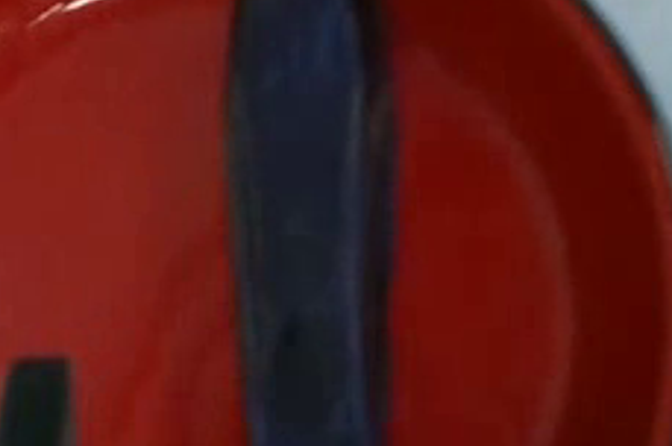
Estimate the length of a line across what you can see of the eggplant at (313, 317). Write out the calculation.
True size ≈ 3.5 cm
Edge pixels: (238, 319), (382, 317)
Size in the image = √((382 − 238)² + (319 − 317)²) = 144 px
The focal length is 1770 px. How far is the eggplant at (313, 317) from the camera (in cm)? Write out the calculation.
Distance from the camera = focal length × true size ÷ size in the image = 1770 × 3.5 ÷ 144 = 43.0 cm
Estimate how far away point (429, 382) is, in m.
0.446
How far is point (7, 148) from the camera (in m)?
0.495
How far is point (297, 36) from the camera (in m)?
0.446
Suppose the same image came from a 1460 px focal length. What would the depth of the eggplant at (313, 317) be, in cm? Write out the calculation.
Distance from the camera = focal length × true size ÷ size in the image = 1460 × 3.5 ÷ 144 = 35.5 cm
